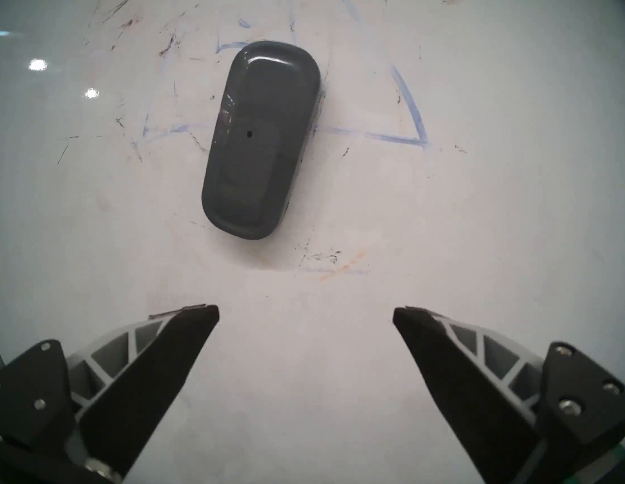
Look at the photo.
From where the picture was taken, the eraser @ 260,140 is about 16.4 cm away.
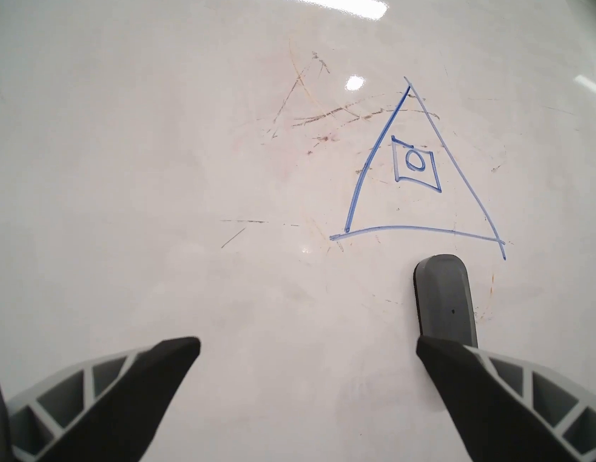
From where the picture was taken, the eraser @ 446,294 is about 32.5 cm away.
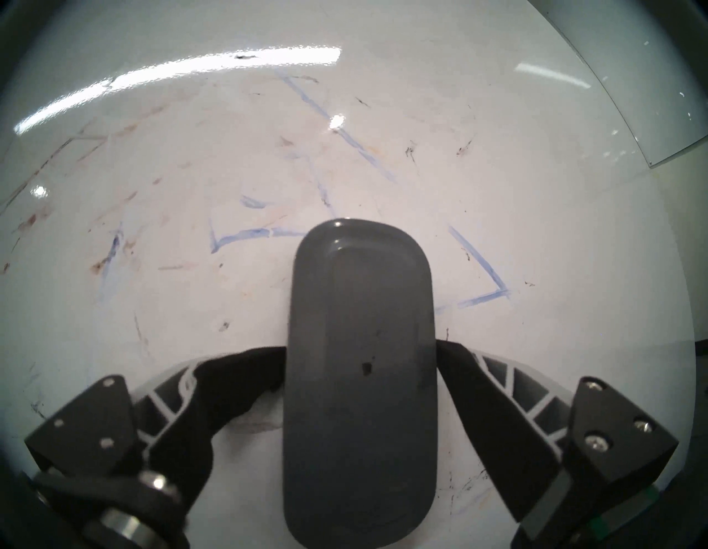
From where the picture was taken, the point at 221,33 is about 13.5 cm away.
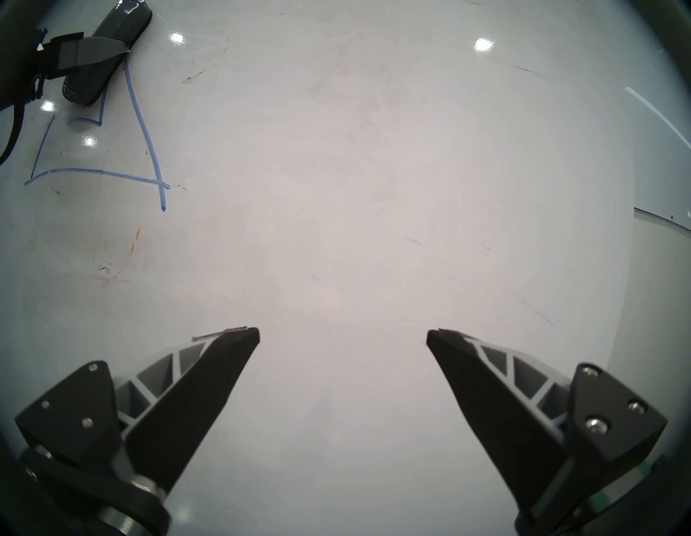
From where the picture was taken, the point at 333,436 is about 22.5 cm away.
